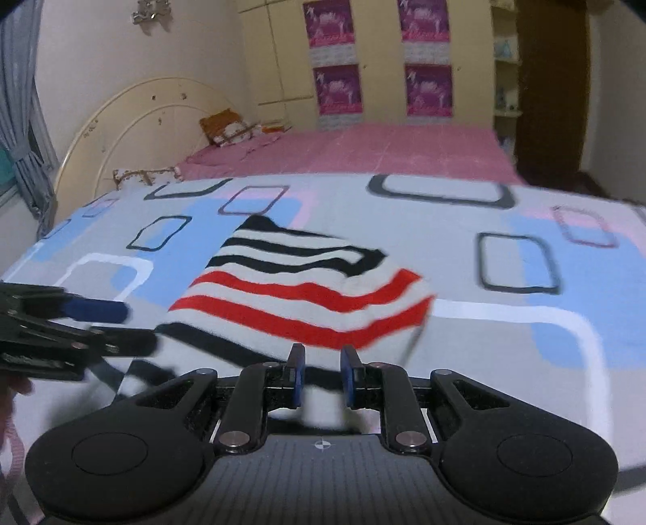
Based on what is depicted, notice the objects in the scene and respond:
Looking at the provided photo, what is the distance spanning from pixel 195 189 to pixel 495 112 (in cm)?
264.6

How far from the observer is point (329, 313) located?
24.4 centimetres

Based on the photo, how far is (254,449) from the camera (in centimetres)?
5.5

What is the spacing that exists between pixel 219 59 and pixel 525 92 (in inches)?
110.38

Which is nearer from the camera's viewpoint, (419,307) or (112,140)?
(419,307)

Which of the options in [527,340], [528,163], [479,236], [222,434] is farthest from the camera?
[528,163]

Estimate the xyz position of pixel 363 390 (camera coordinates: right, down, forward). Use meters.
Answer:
(0.013, 0.036, 0.093)

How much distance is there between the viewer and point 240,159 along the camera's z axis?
5.747ft

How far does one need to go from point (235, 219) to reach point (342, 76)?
233.8 cm

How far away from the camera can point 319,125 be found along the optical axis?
98.64 inches

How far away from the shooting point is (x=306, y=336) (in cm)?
22.9

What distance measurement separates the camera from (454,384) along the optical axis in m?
0.083

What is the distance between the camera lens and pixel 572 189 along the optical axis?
2.218 m

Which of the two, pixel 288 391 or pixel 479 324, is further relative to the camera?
pixel 479 324

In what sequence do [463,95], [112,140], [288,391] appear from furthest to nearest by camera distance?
1. [463,95]
2. [112,140]
3. [288,391]

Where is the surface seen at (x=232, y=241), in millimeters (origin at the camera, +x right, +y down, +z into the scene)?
(-109, -44, 348)

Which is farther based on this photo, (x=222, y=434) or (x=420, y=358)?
(x=420, y=358)

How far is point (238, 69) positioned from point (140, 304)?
2.621 metres

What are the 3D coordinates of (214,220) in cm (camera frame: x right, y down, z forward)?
(-19.3, -10.2, 50.1)

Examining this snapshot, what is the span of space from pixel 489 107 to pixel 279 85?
6.109 feet

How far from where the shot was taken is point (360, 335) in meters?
0.229

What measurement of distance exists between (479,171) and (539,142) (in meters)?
2.172

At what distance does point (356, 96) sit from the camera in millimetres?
2246
